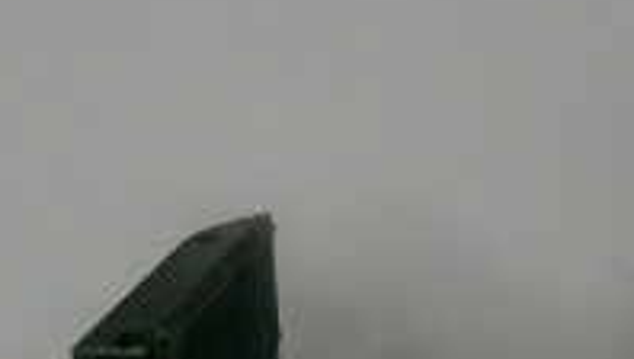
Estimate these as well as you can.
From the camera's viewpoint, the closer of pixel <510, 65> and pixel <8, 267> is pixel <8, 267>.
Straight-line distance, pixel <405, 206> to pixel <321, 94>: four centimetres.
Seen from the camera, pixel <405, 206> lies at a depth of sixteen centimetres.
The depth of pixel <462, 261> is fifteen centimetres.
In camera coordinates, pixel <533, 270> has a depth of fourteen centimetres.
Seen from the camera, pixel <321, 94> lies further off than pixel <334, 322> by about four centimetres.
